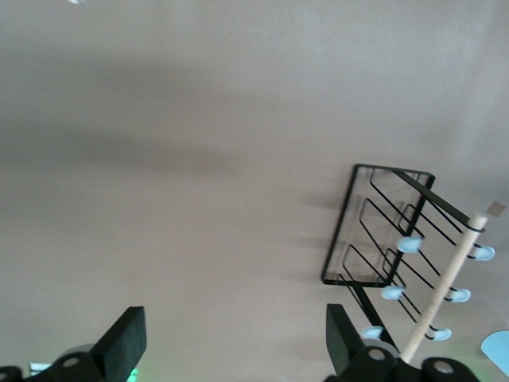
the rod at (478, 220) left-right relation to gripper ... right
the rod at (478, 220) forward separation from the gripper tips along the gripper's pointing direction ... 12 cm
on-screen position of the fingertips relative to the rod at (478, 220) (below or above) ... below
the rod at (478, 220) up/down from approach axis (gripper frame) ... up: 3 cm
